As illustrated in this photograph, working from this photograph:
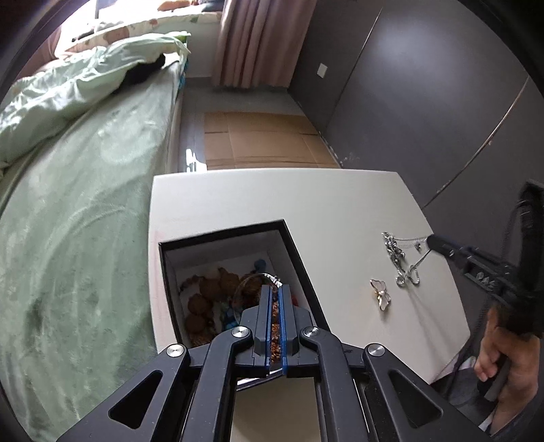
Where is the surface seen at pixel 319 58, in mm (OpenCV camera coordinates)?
(286, -1107, 929)

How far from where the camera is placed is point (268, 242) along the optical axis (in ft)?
0.621

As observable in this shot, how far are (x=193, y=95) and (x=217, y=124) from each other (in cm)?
46.5

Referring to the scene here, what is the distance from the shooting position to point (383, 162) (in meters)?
0.752

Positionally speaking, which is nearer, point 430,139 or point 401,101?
point 430,139

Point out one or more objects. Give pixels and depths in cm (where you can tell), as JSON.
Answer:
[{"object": "dark wall", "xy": [442, 101]}, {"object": "white tabletop", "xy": [306, 203], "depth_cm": 26.2}, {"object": "thin silver bangle", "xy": [250, 280]}, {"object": "open black box", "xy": [289, 238], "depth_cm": 16.6}, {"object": "white-and-gold butterfly brooch", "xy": [381, 293], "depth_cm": 21.9}, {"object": "silver chain", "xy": [395, 255]}]

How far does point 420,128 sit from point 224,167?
802mm

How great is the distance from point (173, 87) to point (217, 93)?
89.5cm

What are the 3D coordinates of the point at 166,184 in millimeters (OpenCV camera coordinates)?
(-131, -64, 227)

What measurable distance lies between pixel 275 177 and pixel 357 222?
12.6 cm

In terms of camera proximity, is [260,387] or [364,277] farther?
[364,277]

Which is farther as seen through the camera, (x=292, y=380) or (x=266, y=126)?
(x=266, y=126)

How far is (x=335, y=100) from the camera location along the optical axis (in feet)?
3.064

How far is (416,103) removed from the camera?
1.674 feet

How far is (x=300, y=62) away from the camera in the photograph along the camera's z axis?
44.47 inches

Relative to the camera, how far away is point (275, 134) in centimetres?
105.2

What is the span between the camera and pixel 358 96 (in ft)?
2.533

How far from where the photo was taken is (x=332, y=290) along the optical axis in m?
0.212
